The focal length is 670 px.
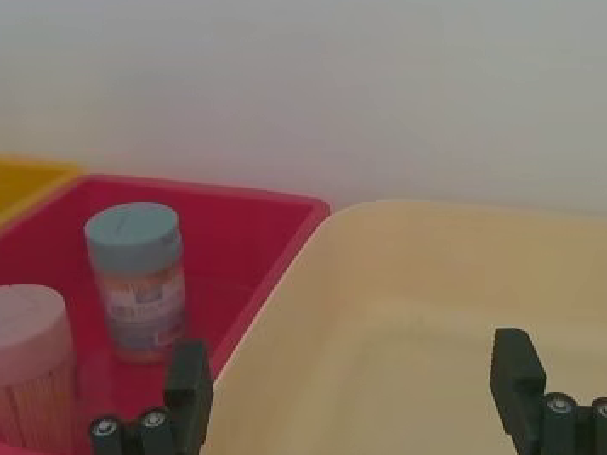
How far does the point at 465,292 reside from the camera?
415 millimetres

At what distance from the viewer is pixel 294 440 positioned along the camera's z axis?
33.1 centimetres

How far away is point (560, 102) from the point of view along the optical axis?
386 millimetres

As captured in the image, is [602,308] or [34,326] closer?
[34,326]

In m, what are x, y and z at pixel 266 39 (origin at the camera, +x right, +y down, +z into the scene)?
(-0.023, -0.119, 0.425)

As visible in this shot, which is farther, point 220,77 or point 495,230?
point 220,77

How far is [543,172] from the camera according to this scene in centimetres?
40.8

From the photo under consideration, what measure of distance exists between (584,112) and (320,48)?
0.534ft

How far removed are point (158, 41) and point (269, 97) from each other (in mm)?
84

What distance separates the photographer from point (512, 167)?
41.2 centimetres

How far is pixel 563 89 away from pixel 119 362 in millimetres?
300

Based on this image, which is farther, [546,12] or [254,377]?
[546,12]

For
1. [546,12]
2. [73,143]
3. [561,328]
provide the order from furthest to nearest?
1. [73,143]
2. [561,328]
3. [546,12]

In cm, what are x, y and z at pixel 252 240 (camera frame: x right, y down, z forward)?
(-3.2, 0.8, 43.0)

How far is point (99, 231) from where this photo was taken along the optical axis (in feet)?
1.162

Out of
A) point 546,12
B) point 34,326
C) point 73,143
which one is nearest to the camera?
point 34,326

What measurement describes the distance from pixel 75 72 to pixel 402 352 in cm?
30.2

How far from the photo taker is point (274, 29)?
1.379ft

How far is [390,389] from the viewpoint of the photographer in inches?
14.50

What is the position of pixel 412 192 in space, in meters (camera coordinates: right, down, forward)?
(0.072, -0.023, 0.441)

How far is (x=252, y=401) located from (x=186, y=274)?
0.180m

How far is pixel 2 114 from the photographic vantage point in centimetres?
52.3

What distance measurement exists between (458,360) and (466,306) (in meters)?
0.042
